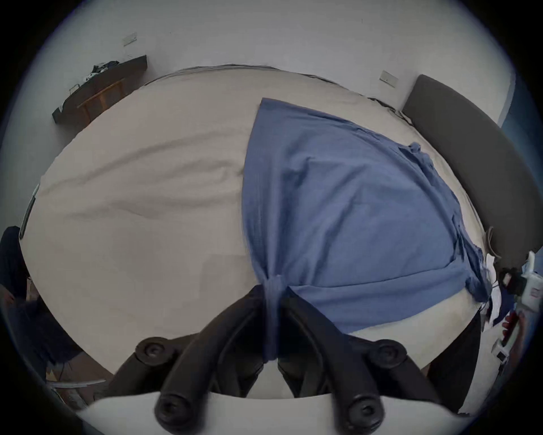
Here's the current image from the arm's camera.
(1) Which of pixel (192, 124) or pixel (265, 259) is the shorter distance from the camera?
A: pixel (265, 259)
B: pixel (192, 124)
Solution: A
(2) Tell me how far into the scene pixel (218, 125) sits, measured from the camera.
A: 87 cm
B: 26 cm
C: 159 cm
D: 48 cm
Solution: B
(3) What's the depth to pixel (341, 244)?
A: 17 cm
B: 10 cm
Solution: A
